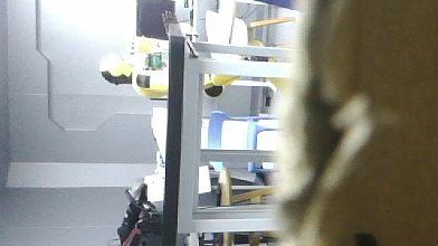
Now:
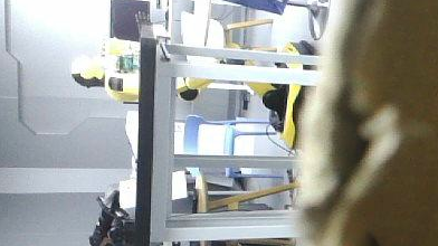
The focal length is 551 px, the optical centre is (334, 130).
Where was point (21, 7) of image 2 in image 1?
[51, 6]
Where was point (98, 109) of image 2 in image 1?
[126, 105]
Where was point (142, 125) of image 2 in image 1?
[170, 121]
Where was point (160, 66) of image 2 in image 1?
[187, 63]
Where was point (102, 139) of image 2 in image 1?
[128, 135]
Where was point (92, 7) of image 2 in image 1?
[119, 6]
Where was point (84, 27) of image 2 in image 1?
[111, 26]
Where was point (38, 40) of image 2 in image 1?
[67, 39]
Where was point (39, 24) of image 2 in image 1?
[69, 22]
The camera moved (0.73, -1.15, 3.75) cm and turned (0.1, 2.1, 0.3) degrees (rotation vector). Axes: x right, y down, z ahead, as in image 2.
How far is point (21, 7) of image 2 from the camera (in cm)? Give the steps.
Match in image 1: (51, 6)
Lens distortion: too large to triangulate
Estimated depth ≈ 461.1 cm
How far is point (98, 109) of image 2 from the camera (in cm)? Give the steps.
Match in image 1: (126, 105)
Lens distortion: small
Corrected for the turn = (126, 105) rotated by (-0.1, -2.1, -0.3) degrees = (102, 107)
Shift in x = 102 − 98 = 4 px, too small to triangulate
Estimated depth ≈ 488.6 cm
